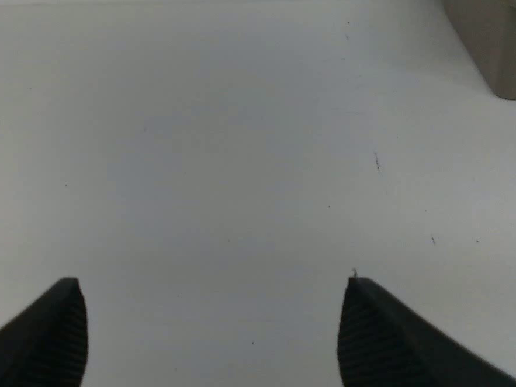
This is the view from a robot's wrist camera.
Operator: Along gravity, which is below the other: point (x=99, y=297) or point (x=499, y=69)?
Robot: point (x=99, y=297)
